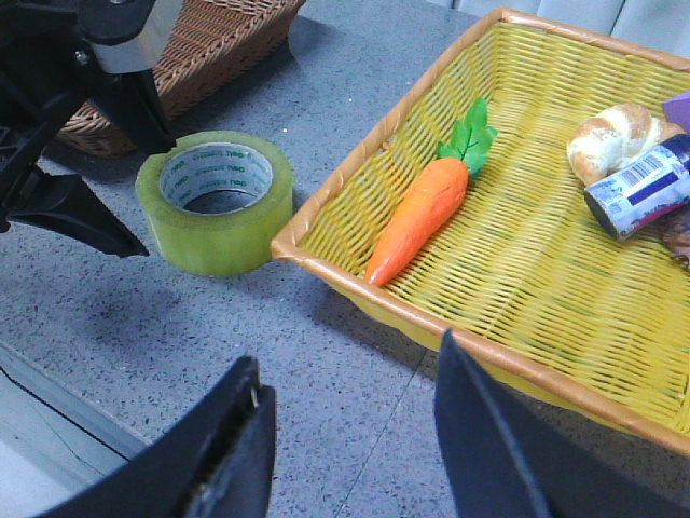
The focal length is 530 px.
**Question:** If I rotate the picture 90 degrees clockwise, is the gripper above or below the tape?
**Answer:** Below

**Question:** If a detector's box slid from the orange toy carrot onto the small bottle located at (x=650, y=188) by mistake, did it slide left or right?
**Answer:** Right

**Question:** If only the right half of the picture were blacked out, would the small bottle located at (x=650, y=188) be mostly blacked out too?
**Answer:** Yes

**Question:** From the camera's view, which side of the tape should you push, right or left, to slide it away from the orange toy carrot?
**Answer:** Right

